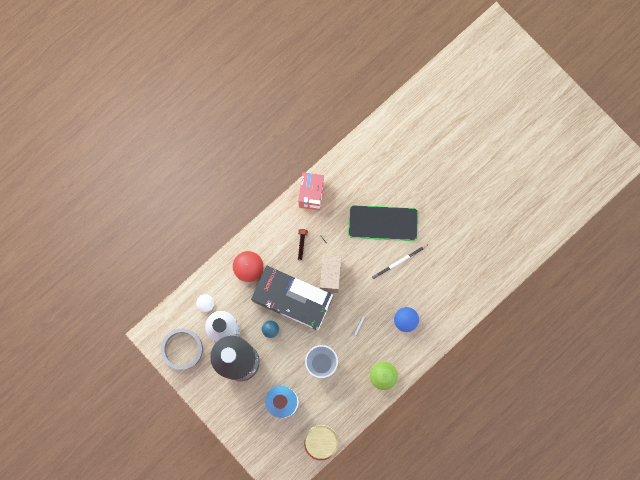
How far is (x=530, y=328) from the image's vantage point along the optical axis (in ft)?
10.747

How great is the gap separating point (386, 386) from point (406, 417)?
2.515ft

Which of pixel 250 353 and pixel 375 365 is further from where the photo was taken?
pixel 375 365

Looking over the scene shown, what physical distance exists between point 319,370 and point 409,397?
758 millimetres

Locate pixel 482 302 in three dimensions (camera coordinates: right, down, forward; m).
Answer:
(0.370, 0.142, 2.578)

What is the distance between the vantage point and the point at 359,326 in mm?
2563

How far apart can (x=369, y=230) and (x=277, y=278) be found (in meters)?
0.244

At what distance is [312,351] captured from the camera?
2476 mm

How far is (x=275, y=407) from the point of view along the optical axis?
7.823 ft

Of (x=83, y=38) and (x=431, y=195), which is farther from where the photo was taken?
(x=83, y=38)

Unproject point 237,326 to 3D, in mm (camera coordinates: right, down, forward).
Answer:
(-182, 191, 2499)

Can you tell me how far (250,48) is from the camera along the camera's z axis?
134.13 inches

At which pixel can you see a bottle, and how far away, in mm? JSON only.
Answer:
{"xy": [234, 358], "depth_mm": 2253}

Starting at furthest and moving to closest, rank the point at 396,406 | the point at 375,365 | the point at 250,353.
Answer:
1. the point at 396,406
2. the point at 375,365
3. the point at 250,353

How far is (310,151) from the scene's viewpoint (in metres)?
3.358

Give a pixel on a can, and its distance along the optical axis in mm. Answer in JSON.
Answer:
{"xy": [321, 442], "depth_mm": 2425}

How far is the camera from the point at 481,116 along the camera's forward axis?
2.643 m

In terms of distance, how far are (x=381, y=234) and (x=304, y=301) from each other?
9.54 inches

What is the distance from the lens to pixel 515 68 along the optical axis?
2660 mm
